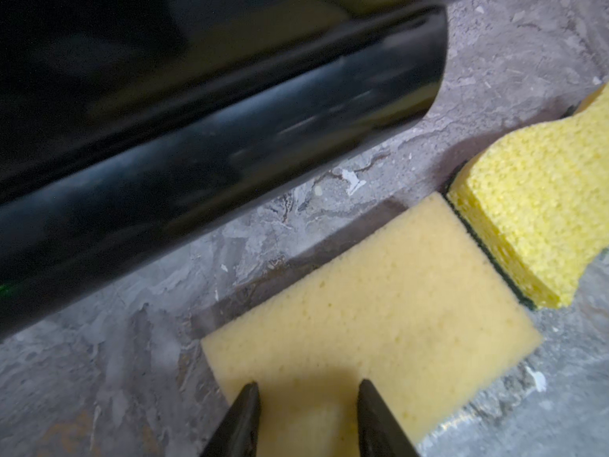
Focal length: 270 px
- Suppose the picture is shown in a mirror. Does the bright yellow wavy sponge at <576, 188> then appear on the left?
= yes
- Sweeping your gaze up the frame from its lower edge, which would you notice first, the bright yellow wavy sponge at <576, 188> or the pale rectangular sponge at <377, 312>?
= the pale rectangular sponge
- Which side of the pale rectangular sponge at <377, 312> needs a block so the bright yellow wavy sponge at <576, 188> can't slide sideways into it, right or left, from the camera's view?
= right
